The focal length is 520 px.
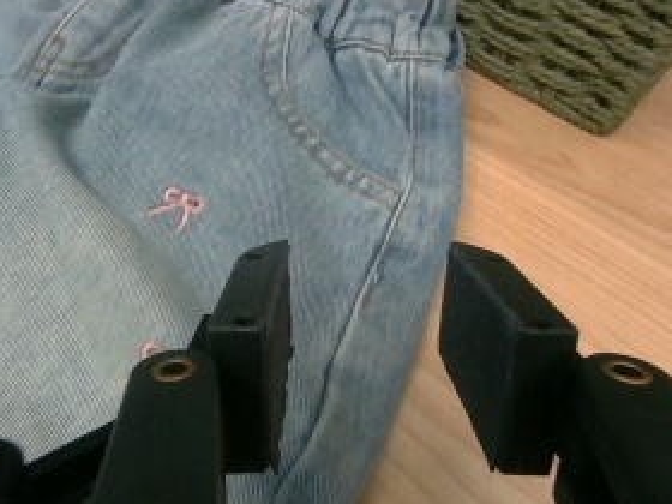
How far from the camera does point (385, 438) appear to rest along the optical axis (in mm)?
149

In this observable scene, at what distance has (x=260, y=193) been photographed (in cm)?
18.1

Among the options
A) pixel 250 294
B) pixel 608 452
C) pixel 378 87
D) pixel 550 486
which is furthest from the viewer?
pixel 378 87

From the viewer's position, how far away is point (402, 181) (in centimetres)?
19.3

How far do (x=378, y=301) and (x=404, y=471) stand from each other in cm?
5.2

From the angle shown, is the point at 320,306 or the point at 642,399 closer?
the point at 642,399

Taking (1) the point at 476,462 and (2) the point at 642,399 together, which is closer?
(2) the point at 642,399

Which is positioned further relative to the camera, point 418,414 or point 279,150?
point 279,150

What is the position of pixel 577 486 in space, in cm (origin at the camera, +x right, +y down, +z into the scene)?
(3.2, 3.1, 7.0)

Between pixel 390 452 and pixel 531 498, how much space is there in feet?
0.132

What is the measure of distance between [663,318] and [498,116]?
0.104 m

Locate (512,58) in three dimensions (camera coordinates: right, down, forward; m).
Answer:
(0.076, -0.083, 0.230)

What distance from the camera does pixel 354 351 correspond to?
16.0cm

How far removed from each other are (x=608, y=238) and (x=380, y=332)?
0.097 metres

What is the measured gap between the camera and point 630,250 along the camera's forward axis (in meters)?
0.194

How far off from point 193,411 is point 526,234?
0.161 m

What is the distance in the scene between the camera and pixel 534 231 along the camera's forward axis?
196 millimetres

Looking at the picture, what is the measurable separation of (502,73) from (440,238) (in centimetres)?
9.9

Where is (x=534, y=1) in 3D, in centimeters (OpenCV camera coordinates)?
(7.8, -9.9, 21.0)

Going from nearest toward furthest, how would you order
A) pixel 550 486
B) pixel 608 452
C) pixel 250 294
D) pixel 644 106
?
pixel 608 452 → pixel 250 294 → pixel 550 486 → pixel 644 106

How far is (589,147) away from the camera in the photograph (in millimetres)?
223

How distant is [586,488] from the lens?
2.66 inches

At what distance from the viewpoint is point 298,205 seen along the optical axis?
18.2 centimetres
